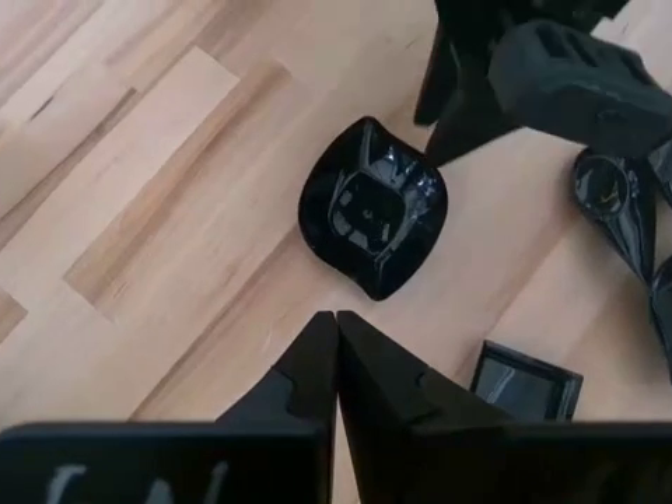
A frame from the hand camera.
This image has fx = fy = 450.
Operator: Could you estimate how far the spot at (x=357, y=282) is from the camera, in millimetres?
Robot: 277 mm.
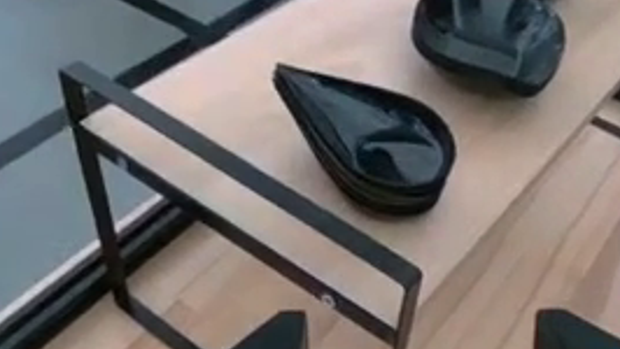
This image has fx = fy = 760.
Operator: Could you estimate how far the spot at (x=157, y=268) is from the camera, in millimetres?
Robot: 511 mm.
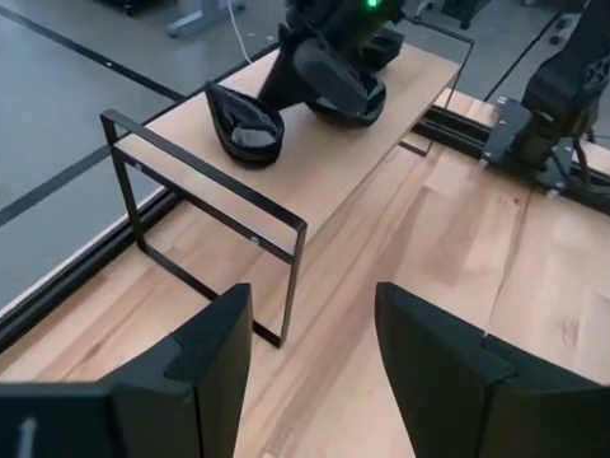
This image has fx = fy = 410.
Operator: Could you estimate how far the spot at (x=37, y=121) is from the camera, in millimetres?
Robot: 1792 mm.
